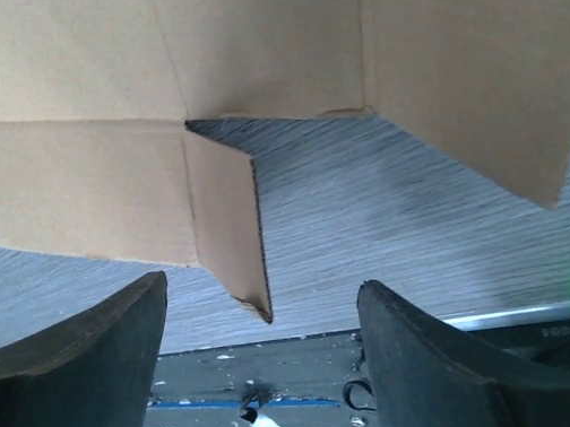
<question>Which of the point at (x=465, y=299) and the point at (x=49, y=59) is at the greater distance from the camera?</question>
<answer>point at (x=465, y=299)</answer>
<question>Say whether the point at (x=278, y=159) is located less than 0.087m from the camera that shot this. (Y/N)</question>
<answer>N.</answer>
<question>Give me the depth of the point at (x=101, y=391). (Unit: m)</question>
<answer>0.087</answer>
